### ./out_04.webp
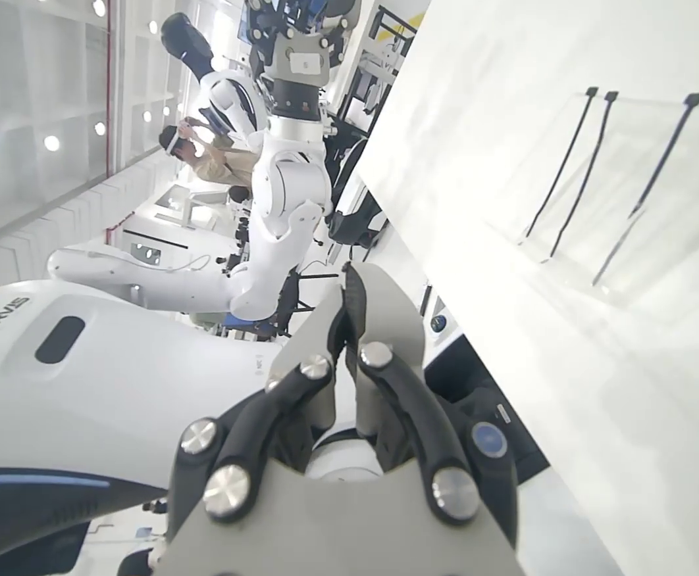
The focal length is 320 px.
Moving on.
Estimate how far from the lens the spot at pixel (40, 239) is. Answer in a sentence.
The photo places the spot at pixel (40, 239) at a depth of 4.08 metres.
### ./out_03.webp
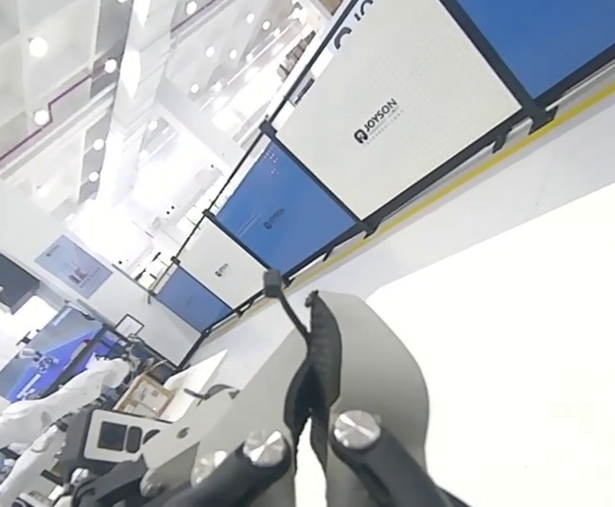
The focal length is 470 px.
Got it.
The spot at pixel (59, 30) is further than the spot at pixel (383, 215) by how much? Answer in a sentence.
From the camera, the spot at pixel (59, 30) is more distant than the spot at pixel (383, 215) by 4.23 metres.
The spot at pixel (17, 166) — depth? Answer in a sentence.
The spot at pixel (17, 166) appears at a camera distance of 7.37 metres.
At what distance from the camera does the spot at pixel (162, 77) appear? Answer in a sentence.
The distance from the camera to the spot at pixel (162, 77) comes out to 7.87 metres.
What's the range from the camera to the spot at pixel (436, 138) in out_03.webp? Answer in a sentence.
The spot at pixel (436, 138) in out_03.webp is at a depth of 2.66 metres.
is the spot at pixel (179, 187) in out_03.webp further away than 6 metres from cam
yes
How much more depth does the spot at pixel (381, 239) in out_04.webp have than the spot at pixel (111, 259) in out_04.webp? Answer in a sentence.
The distance from the camera to the spot at pixel (381, 239) in out_04.webp exceeds that to the spot at pixel (111, 259) in out_04.webp by 1.58 metres.
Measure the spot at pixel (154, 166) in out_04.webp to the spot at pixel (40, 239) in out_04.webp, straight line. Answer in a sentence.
From the spot at pixel (154, 166) in out_04.webp to the spot at pixel (40, 239) in out_04.webp it is 2.08 metres.
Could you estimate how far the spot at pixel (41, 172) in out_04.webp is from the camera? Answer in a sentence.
The camera depth at the spot at pixel (41, 172) in out_04.webp is 4.08 metres.
